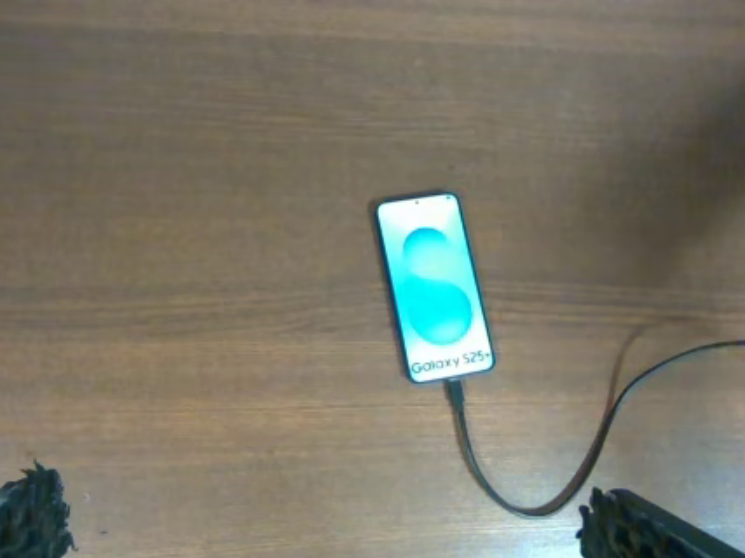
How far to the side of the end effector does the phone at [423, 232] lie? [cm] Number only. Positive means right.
7.6

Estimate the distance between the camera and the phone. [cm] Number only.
49.2

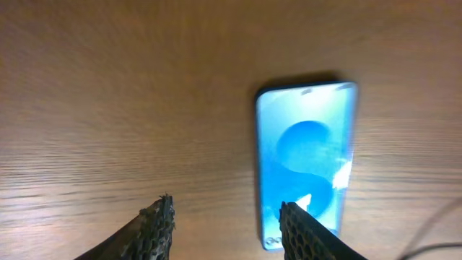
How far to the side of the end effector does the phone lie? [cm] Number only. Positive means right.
5.7

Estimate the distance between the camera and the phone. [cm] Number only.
17.7

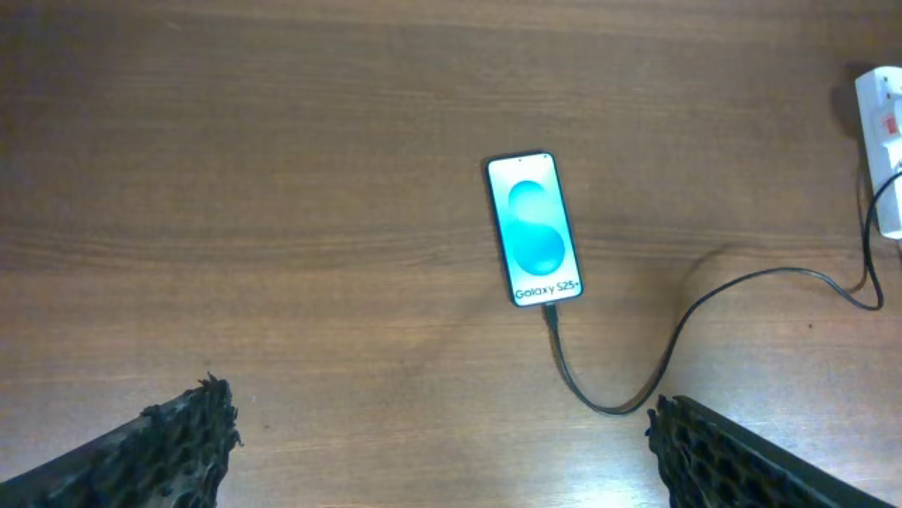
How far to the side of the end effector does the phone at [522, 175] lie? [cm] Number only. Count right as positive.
7.6

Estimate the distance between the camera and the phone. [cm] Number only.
49.2

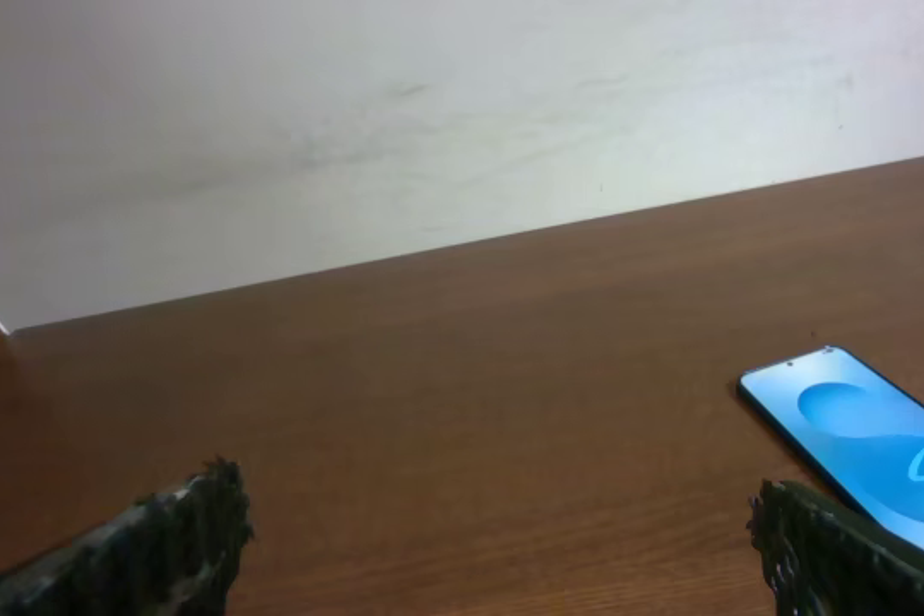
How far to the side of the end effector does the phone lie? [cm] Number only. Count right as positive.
19.9

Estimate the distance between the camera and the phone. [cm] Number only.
27.2

